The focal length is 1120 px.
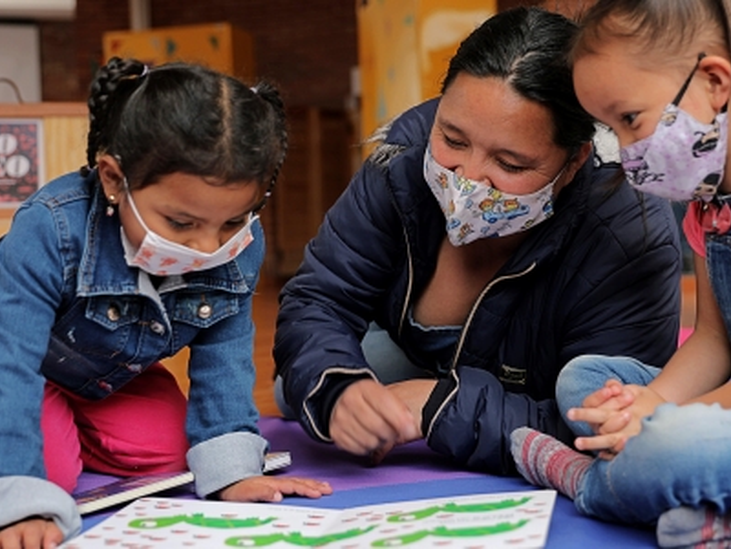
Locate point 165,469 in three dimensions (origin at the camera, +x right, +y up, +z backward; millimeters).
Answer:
(-287, -280, -1619)

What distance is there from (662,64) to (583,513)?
0.50m

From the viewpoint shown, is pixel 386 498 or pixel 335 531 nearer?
pixel 335 531

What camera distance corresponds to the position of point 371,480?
1487mm

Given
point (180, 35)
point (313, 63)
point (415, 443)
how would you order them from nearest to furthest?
point (415, 443) → point (180, 35) → point (313, 63)

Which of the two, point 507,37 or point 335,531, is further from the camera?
point 507,37

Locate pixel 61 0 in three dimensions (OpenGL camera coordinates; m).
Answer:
(-0.94, 0.84, -3.50)

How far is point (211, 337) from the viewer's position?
149cm

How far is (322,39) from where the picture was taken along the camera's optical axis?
311 inches

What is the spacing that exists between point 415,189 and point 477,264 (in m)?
0.16

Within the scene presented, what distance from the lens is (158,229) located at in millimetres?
1286

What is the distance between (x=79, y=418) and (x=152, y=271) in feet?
1.33

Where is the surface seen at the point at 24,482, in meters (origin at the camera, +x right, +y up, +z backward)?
(-0.35, -0.22, -1.18)

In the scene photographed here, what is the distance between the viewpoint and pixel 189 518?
1212mm

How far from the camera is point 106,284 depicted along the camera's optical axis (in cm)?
136

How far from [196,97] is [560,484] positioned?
62 centimetres

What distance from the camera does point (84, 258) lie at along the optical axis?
1338 millimetres

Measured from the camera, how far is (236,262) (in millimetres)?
1447

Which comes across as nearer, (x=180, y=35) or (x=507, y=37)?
(x=507, y=37)

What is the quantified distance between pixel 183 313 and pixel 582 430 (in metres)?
0.53

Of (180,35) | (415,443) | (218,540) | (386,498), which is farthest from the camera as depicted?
(180,35)

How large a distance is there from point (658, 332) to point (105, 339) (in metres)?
0.75

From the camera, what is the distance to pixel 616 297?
1.54 m
